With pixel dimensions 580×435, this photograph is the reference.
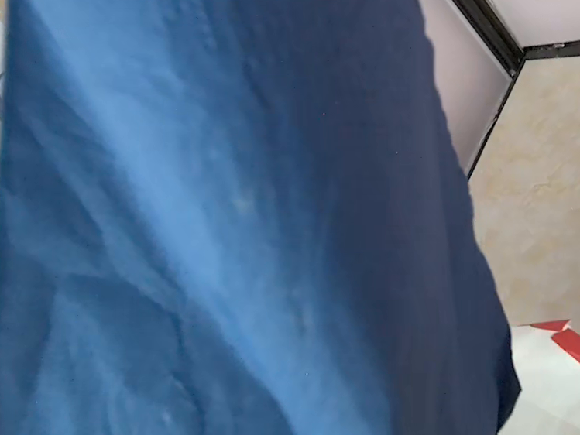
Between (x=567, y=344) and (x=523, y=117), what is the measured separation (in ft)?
1.792

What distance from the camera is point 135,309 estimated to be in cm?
8.5

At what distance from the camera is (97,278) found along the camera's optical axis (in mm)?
84

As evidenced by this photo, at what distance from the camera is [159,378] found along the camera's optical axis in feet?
0.280

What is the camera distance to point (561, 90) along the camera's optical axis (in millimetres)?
687

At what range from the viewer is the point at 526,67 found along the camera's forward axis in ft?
2.506

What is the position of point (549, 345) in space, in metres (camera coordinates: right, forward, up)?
(0.145, 0.265, -0.067)

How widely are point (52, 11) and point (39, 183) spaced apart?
0.021m

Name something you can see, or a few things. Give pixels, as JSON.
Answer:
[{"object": "navy napkin", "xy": [215, 286]}]

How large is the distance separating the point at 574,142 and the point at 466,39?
0.256m

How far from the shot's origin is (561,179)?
24.28 inches

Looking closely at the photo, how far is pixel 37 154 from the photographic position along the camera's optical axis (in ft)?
0.262

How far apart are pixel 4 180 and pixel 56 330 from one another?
20mm

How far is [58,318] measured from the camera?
85 mm

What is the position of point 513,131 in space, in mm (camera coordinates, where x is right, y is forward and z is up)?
(330, 731, 124)
